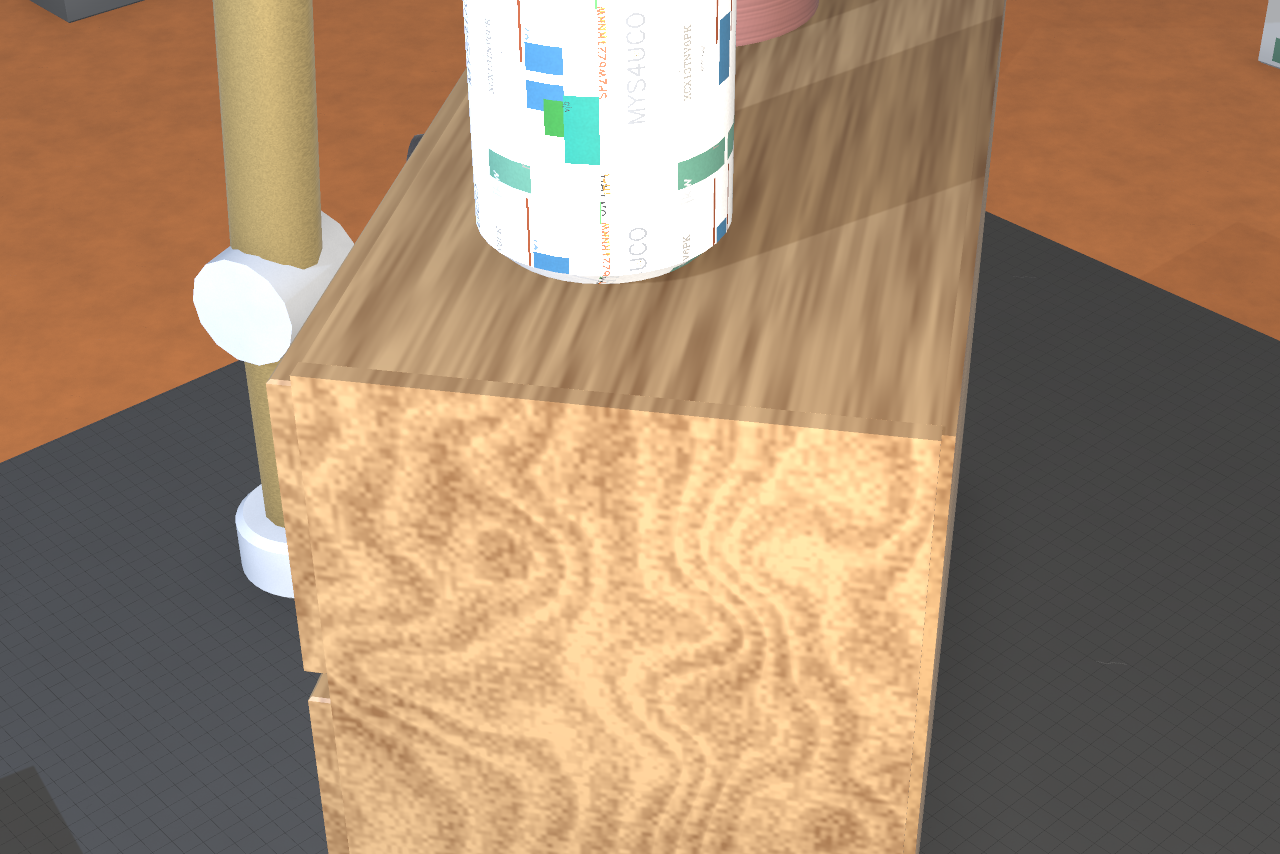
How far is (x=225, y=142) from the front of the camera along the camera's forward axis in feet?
2.901

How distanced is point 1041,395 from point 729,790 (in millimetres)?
619

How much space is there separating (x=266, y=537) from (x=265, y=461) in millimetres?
39

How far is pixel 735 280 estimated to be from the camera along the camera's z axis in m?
0.569

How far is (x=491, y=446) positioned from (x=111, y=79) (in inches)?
106.59

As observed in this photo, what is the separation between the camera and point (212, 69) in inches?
121.96

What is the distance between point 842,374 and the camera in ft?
1.732

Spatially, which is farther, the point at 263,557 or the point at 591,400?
the point at 263,557

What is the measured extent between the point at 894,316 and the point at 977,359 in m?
0.646

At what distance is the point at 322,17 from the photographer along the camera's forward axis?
3.263 meters

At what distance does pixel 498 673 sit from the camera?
0.573m

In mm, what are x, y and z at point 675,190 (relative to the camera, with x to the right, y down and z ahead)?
(10, -65, 551)

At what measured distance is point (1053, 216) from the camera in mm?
2684

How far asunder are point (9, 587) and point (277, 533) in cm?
14.4

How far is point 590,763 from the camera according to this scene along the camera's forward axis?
23.09 inches

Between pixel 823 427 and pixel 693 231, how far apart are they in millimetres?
85

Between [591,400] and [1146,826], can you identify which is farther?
[1146,826]

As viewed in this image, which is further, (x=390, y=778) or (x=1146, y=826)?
(x=1146, y=826)

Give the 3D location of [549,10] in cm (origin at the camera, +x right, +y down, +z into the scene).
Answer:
(-2.3, -10.7, 51.8)

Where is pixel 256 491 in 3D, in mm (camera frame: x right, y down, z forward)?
(-194, 33, 1022)

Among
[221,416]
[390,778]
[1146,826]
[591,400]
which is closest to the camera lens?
[591,400]

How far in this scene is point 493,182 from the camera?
56.0 cm

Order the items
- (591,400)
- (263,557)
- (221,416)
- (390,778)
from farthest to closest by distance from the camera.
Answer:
(221,416) → (263,557) → (390,778) → (591,400)
